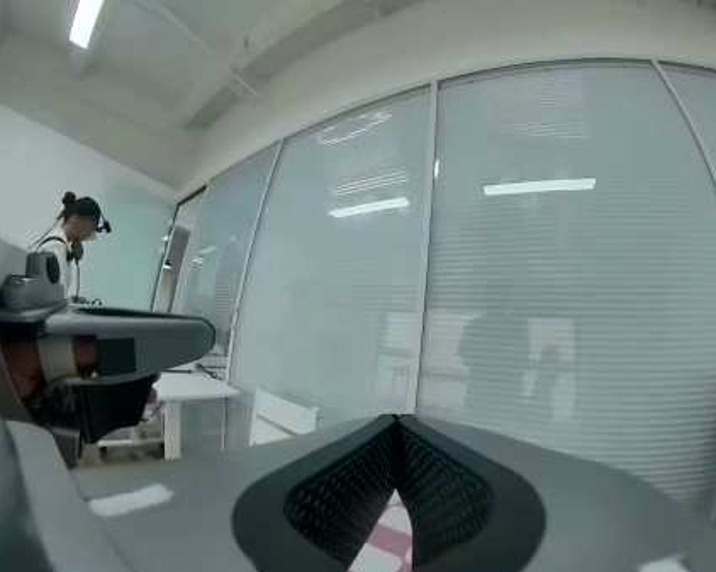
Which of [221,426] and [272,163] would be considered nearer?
[221,426]

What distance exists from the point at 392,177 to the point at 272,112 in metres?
1.54

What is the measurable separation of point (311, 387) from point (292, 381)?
0.11 metres

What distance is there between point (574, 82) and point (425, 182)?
2.529 ft

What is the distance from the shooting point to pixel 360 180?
3.649ft

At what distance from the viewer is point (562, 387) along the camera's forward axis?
52.3 cm

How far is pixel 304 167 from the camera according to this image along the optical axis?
4.546 feet

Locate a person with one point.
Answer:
(75, 224)

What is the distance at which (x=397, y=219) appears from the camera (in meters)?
0.95

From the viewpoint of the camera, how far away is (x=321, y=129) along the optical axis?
4.612ft

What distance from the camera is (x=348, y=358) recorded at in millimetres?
928

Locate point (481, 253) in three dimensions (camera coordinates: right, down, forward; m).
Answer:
(0.383, -0.105, 0.742)

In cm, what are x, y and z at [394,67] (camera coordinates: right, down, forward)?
(15.6, -125.2, 121.1)

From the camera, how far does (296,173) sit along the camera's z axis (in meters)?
1.41

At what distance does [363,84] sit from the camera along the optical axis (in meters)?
1.31

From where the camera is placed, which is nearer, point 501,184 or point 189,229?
point 501,184

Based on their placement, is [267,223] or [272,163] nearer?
[267,223]

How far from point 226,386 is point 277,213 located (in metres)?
0.95
